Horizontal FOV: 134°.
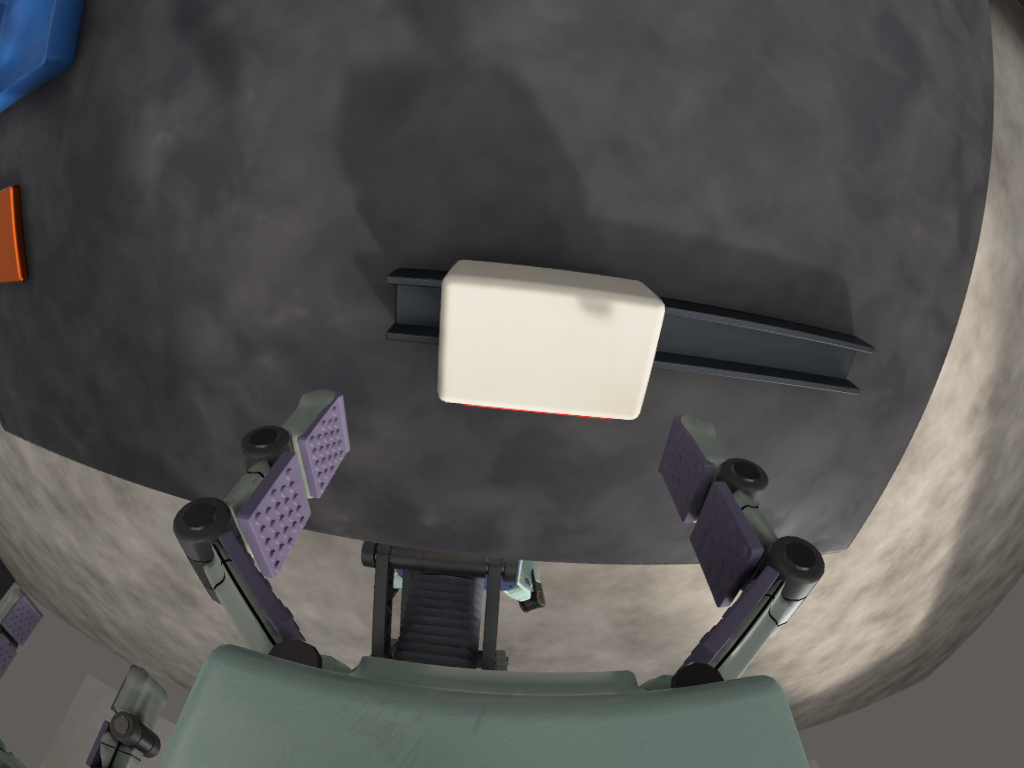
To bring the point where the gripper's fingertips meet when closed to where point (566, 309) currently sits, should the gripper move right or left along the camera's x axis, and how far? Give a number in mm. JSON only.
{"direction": "right", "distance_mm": 20}

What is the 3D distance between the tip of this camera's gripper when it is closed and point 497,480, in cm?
11.8

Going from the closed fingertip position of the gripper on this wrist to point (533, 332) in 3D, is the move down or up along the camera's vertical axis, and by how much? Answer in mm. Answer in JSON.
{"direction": "up", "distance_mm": 34}

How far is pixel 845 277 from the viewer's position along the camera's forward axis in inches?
7.41

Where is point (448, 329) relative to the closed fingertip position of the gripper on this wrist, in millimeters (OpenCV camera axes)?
(-21, -35, 12)

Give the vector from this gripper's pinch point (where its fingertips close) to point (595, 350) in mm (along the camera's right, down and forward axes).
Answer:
(31, -28, 14)

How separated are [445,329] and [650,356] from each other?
0.245 ft

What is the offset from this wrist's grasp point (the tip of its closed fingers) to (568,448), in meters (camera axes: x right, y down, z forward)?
(0.033, 0.020, 0.099)

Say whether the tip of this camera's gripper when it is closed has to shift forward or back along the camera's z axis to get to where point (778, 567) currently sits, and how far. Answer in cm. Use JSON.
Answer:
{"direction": "back", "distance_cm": 6.3}

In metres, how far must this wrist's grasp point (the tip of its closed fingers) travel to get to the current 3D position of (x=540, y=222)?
0.100

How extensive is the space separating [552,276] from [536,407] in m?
0.049

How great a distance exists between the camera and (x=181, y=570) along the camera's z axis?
158.2cm

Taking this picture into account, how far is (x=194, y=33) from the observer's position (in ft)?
0.438

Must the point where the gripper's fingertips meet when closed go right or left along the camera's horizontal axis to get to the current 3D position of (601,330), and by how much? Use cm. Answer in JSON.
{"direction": "right", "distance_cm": 3.3}

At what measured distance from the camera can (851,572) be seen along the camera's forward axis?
1496mm

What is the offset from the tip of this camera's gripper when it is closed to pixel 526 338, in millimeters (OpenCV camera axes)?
(7, -32, 13)

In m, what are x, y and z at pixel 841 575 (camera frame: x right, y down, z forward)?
(1.545, 0.898, 1.499)

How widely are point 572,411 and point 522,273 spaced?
0.181ft

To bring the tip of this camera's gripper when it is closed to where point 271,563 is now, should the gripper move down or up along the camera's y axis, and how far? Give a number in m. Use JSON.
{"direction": "down", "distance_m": 0.028}

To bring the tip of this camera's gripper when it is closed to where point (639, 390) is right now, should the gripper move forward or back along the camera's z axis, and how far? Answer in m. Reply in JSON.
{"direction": "forward", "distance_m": 0.021}
